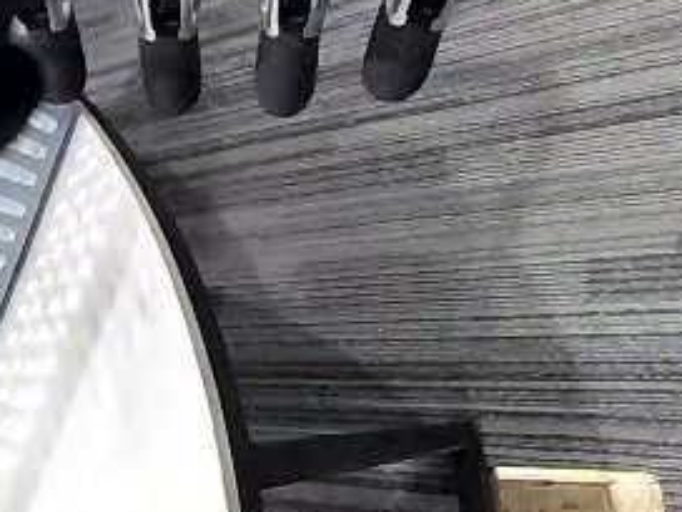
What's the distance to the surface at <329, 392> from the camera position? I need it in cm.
66.9 cm
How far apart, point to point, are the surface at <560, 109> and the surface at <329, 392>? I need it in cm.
29.3 cm
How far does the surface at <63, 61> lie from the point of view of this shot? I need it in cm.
14.8 cm
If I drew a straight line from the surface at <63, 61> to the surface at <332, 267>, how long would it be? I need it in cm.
53.9 cm
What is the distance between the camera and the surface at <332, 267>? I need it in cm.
68.2 cm
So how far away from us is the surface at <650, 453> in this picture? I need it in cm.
59.4 cm
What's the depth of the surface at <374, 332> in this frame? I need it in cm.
66.2 cm
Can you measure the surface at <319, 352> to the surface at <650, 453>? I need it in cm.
24.4 cm
